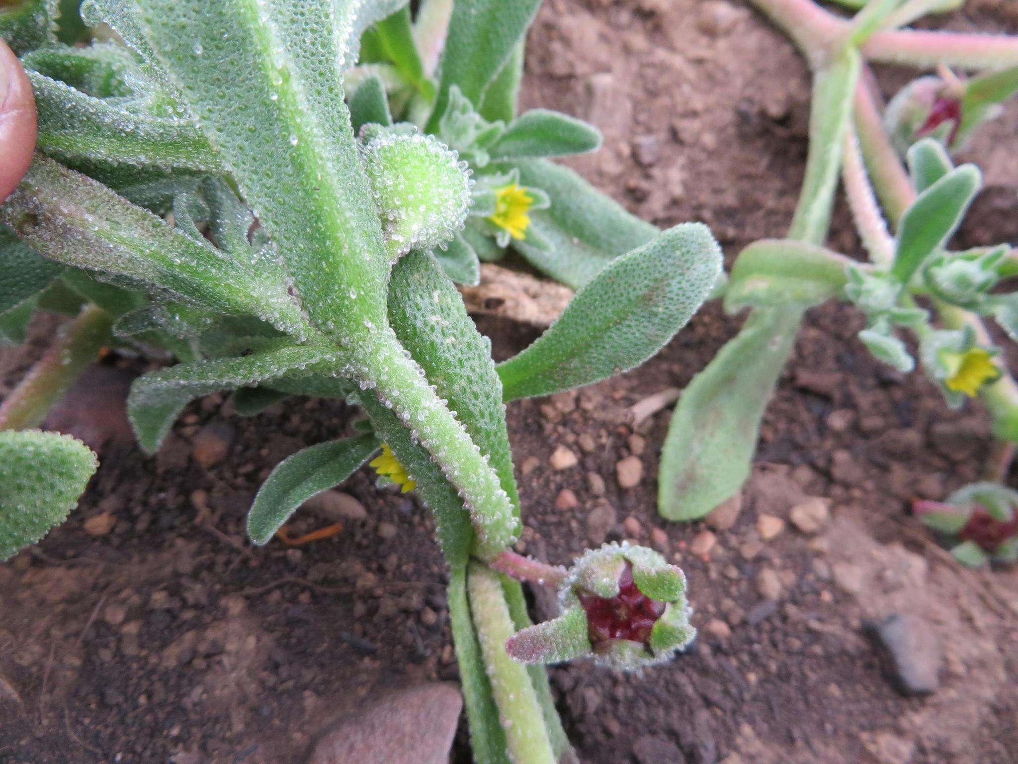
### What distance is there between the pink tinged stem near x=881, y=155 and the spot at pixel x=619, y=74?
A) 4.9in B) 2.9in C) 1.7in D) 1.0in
C) 1.7in

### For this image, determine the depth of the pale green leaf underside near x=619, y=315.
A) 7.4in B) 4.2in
B) 4.2in

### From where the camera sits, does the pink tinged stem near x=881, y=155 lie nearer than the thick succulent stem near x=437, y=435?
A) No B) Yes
A) No

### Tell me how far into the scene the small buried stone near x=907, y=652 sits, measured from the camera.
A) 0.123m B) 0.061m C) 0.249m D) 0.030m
A) 0.123m

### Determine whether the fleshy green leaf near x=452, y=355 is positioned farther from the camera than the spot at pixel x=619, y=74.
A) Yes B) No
B) No

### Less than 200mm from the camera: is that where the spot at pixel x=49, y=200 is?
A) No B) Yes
B) Yes

